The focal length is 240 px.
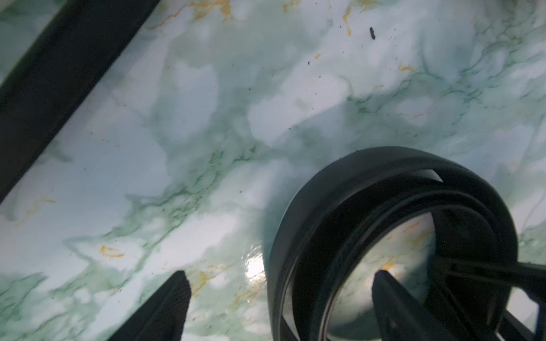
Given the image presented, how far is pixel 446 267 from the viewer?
0.145 meters

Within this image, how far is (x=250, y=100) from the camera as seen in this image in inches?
4.80

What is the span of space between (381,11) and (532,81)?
0.111 meters

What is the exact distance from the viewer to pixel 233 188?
0.133m

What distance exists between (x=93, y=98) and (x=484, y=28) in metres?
0.214

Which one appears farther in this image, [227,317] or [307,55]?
[227,317]

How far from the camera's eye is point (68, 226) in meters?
0.126

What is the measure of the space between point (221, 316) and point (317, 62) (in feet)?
0.492

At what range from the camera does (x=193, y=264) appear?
0.141 meters

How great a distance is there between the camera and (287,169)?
0.439 ft

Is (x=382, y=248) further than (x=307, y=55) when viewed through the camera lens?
Yes

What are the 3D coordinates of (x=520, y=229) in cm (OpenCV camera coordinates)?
(17.5, 3.9, 16.9)

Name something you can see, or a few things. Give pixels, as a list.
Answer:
- coiled belt (384,160)

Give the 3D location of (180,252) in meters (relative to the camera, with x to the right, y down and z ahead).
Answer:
(-0.052, 0.042, 0.138)

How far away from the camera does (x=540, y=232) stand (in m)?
0.172

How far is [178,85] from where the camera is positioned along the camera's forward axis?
4.54 inches

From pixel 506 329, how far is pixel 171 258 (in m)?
0.188
